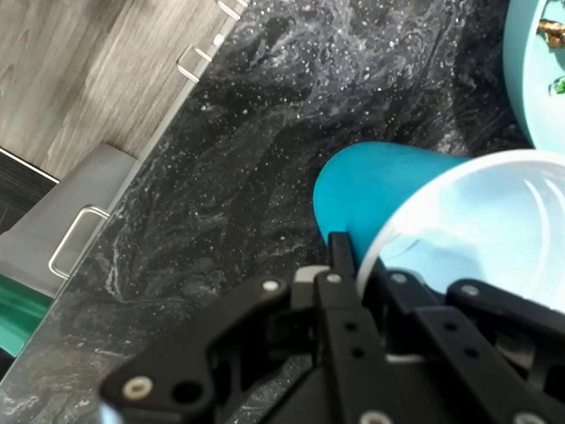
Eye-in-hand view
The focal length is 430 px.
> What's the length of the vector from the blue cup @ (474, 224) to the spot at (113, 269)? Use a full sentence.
Going straight from the blue cup @ (474, 224) to the spot at (113, 269) covers 0.234 m.
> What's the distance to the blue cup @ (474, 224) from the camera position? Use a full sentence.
In camera coordinates, the blue cup @ (474, 224) has a depth of 0.198 m.
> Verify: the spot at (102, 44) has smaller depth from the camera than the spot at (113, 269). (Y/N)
N
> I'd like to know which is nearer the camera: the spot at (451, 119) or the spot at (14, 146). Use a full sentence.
Of the spot at (451, 119) and the spot at (14, 146), the camera is closer to the spot at (451, 119).
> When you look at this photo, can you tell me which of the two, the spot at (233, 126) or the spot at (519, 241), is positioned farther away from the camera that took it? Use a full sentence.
Between the spot at (233, 126) and the spot at (519, 241), the more distant from the lens is the spot at (233, 126).
